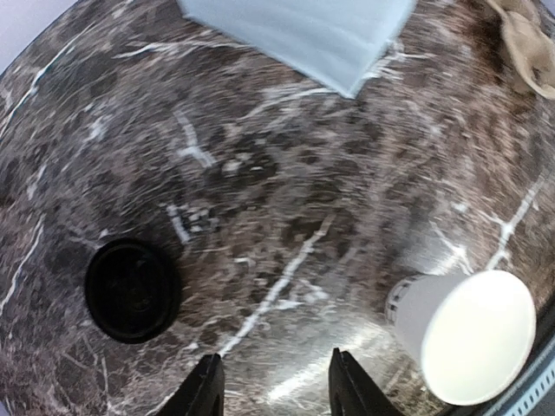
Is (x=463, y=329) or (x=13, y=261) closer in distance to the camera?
(x=463, y=329)

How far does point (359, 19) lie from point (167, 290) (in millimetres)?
252

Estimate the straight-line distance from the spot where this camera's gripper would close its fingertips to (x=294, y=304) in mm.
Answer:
161

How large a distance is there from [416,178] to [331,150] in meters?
0.086

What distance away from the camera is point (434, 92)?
0.864ft

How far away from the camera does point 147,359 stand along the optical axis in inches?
9.81

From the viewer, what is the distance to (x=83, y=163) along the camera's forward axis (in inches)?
10.75

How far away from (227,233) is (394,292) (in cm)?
15.8

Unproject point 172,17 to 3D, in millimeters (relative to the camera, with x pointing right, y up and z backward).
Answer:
(-115, 225, -287)

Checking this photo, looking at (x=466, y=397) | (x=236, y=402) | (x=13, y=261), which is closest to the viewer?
(x=466, y=397)

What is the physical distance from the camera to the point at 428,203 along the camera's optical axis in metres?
0.252

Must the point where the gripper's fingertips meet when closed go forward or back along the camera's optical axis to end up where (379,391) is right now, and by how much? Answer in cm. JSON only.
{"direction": "back", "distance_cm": 2.7}

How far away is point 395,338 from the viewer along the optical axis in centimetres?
24.1

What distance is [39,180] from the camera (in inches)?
10.81

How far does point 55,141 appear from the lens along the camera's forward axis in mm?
278

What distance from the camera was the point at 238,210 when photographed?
260 millimetres

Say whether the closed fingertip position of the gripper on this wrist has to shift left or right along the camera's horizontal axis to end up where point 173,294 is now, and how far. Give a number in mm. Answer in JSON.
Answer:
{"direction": "left", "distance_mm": 85}

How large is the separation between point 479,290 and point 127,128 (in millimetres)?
326

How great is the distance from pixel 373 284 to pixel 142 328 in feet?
0.663

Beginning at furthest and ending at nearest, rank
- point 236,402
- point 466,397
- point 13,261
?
1. point 13,261
2. point 236,402
3. point 466,397

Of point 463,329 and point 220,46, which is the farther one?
point 220,46

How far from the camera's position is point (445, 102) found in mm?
262

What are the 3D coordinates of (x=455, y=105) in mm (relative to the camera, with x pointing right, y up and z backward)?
(197, 110, -261)

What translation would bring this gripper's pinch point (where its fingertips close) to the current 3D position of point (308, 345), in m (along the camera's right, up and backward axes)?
(0.031, -0.067, -0.152)

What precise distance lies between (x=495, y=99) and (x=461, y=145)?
0.090 metres

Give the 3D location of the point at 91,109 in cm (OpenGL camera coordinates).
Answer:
(-20.0, 11.2, -27.9)

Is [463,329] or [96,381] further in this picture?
[96,381]
